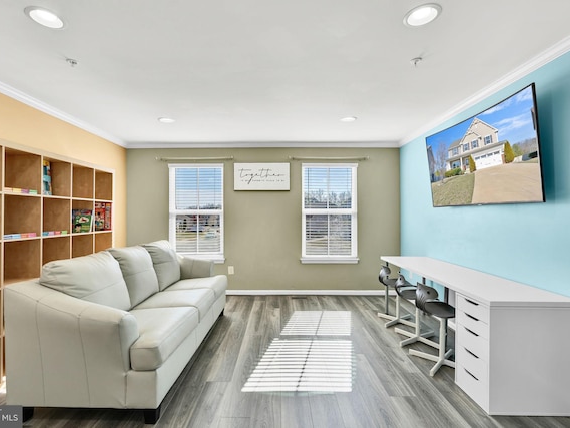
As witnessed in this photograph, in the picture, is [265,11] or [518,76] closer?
[265,11]

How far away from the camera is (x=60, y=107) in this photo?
3.01m

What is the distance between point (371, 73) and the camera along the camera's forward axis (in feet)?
7.86

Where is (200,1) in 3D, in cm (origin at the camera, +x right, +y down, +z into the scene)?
(-44, -112, 154)

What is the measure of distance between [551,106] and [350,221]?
2.91 metres

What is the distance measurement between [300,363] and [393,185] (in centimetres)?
324

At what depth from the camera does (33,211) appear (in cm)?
252

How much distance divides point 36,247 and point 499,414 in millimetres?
3765

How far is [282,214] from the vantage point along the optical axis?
469 cm

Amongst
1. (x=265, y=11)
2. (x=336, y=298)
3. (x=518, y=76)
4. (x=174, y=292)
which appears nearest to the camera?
(x=265, y=11)

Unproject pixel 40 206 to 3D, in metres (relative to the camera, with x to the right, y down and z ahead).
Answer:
(-2.16, -0.06, 2.52)

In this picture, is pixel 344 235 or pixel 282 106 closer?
pixel 282 106

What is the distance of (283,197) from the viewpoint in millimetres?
4687

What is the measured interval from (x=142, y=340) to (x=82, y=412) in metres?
0.68

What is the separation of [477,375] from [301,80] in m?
2.54

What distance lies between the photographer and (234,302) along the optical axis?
4.29m

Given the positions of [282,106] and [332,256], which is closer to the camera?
[282,106]

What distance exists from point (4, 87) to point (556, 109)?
4.32 m

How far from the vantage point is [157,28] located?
1.76 m

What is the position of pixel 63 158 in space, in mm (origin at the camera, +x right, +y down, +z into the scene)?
(-2140, -532, 2768)

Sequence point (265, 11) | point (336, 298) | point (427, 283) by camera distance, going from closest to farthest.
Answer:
point (265, 11) < point (427, 283) < point (336, 298)

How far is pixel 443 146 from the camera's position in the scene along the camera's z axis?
3159 millimetres

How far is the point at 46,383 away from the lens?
1.74 meters
